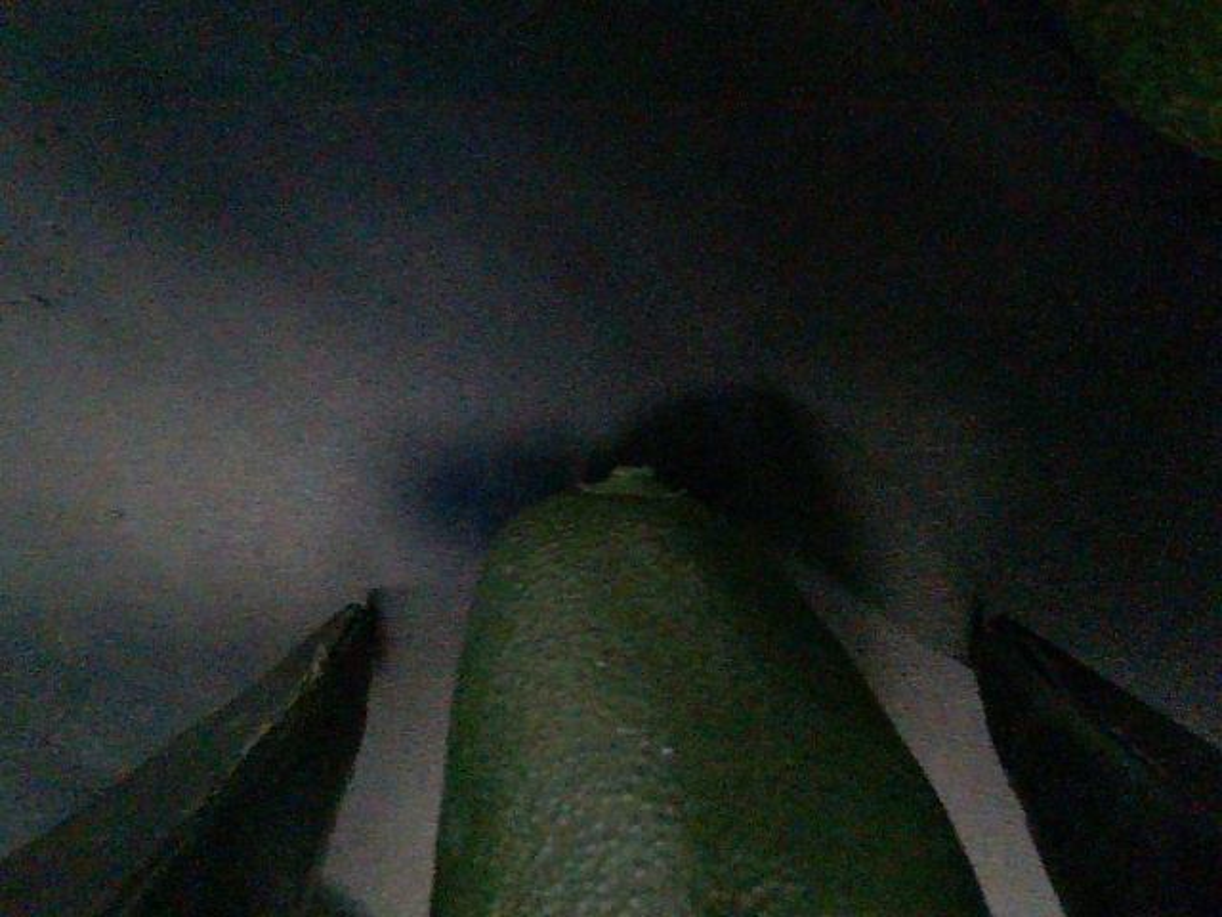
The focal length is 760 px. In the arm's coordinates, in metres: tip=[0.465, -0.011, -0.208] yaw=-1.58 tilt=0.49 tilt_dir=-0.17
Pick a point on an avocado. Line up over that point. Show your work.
Avocado: at (669, 767)
Where the gripper would land: (671, 637)
Error right in the image ≈ -0.007 m
Error up in the image ≈ 0.002 m
Image right, in the arm's axes = (cos(yaw), sin(yaw)) = (cos(-1.58), sin(-1.58)) = (-0.009, -1.000)
Image up, in the arm's axes = (-sin(yaw), cos(yaw)) = (1.000, -0.009)
Move = error right * image right + error up * image up = -0.007 * (-0.009, -1.000) + 0.002 * (1.000, -0.009) = (0.002, 0.007) m
Goal = tip + move = (0.465, -0.011) + (0.002, 0.007) = (0.467, -0.004) m
Distance to move = sqrt(0.002^2 + 0.007^2) = 0.007 m
Lined up to begin with (within 0.02 m)? 0.007 < 0.02, so yes
